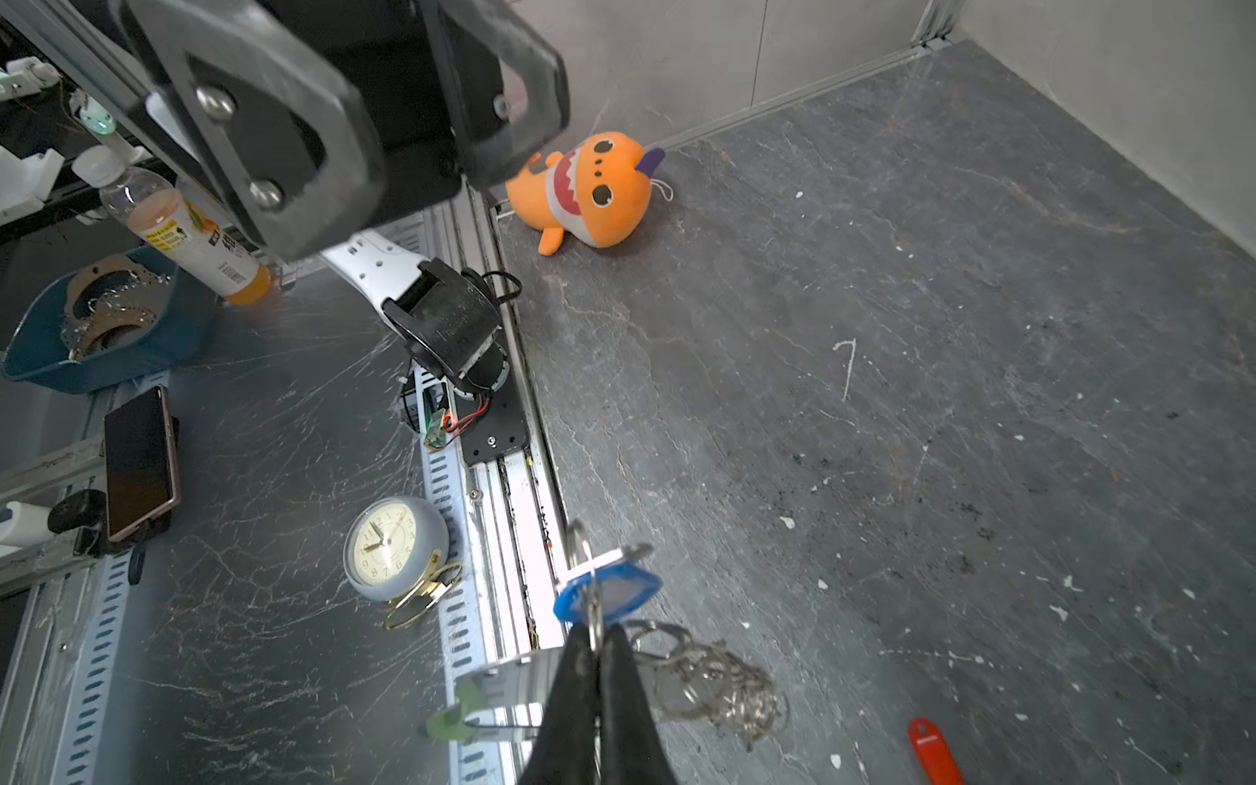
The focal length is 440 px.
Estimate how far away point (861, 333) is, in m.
0.457
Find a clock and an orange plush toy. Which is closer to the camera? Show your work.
Clock: at (399, 532), depth ≈ 39.7 cm
Orange plush toy: at (586, 197), depth ≈ 49.5 cm
Compare the depths: 39.7 < 49.5
Closer: clock
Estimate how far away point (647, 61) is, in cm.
60.3
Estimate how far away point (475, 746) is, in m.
0.359
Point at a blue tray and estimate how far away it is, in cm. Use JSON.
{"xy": [98, 369], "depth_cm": 55.7}
